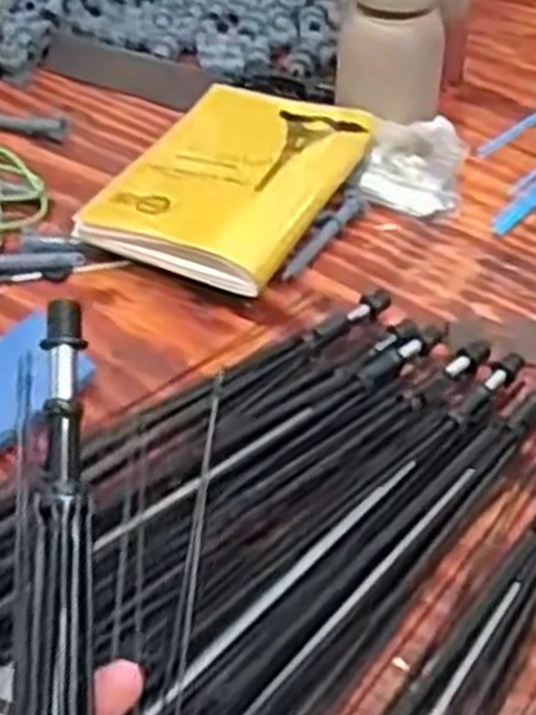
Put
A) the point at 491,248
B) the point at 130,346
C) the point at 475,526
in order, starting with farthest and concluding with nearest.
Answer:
the point at 491,248, the point at 130,346, the point at 475,526

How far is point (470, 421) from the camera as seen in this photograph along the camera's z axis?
23.28 inches

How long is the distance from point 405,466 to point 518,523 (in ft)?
0.22

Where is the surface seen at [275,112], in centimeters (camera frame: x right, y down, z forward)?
(0.5, -18.6, 77.5)

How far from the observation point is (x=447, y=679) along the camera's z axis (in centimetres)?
48.1

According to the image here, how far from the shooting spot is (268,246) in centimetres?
66.2

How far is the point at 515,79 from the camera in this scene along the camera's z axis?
2.927ft

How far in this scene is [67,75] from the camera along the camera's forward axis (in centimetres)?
87.7

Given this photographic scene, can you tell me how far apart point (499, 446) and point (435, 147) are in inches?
10.04

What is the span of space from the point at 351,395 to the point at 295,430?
4.3 cm

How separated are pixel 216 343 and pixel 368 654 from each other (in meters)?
0.23

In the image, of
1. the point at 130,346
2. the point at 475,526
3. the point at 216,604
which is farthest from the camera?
the point at 130,346

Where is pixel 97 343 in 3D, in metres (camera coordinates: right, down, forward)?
(-0.109, -0.009, 0.656)

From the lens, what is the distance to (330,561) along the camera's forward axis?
52.9 cm

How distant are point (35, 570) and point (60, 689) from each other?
0.133 ft

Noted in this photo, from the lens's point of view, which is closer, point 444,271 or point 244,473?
point 244,473

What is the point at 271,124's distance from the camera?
29.82 inches

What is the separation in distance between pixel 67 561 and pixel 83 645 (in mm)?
29

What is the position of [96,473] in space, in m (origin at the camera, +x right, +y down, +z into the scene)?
(-0.094, 0.064, 0.564)

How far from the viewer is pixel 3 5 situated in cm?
88.3

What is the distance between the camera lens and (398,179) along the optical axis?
0.75 metres

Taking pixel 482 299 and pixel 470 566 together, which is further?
pixel 482 299

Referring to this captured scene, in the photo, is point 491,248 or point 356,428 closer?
point 356,428
